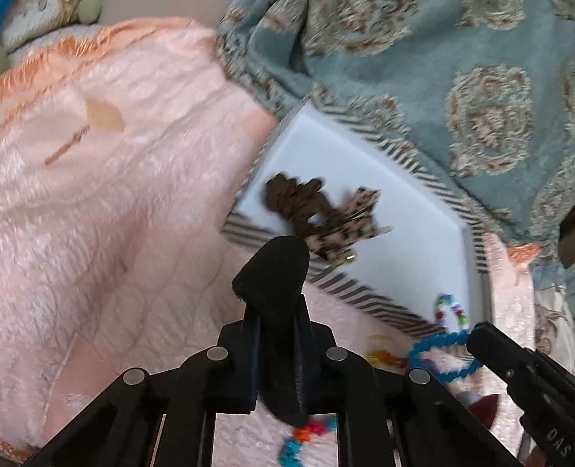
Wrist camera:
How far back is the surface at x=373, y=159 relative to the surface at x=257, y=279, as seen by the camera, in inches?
The extra depth of the surface at x=373, y=159 over the surface at x=257, y=279 is 9.1 inches.
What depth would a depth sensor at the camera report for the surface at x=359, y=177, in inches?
The depth of the surface at x=359, y=177 is 12.4 inches.
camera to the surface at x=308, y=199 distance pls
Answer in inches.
Along the camera's viewing axis, the surface at x=308, y=199 is 9.0 inches out.
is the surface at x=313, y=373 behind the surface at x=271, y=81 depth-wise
no
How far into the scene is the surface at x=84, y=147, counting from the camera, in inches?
From where the picture was taken, the surface at x=84, y=147 is about 7.3 inches away.
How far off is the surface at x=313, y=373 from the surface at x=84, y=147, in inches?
Straight-line distance, the surface at x=84, y=147 to the surface at x=313, y=373: 10.0 inches.
